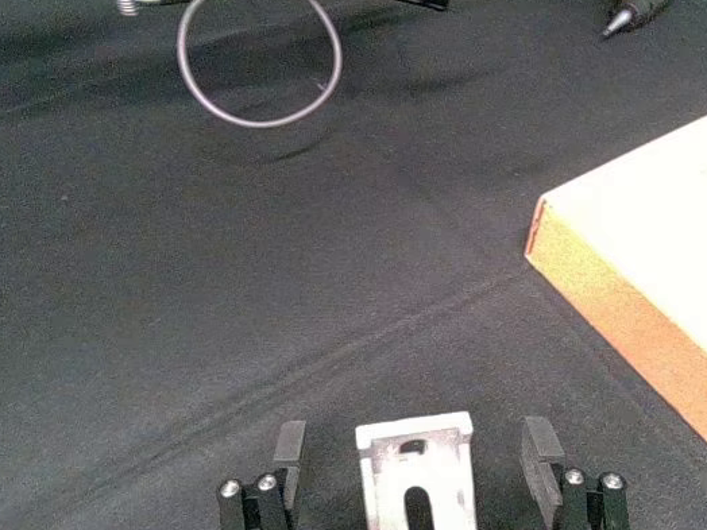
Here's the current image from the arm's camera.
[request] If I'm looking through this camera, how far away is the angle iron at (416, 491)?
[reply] about 18.5 centimeters
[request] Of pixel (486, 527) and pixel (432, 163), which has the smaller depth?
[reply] pixel (486, 527)
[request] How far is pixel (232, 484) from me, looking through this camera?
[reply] about 13.6 centimeters
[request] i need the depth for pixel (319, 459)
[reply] about 19.9 centimeters
